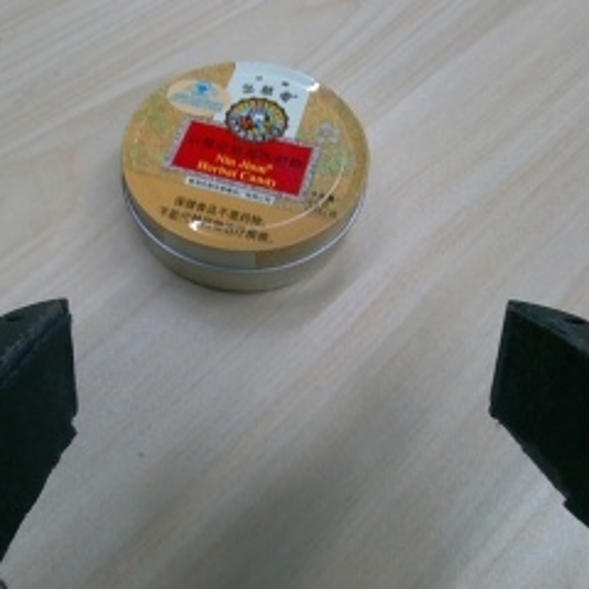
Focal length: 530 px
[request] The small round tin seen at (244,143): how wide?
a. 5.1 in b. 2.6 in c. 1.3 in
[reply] b. 2.6 in
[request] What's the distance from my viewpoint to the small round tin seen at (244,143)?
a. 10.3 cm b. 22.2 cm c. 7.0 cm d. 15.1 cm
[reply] d. 15.1 cm
